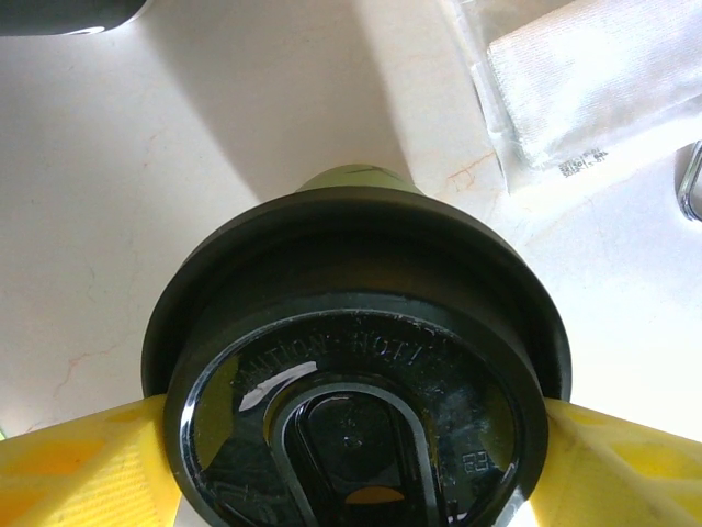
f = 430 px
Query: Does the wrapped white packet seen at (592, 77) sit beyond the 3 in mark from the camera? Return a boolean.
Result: true
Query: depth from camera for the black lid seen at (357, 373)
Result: roughly 0.075 m
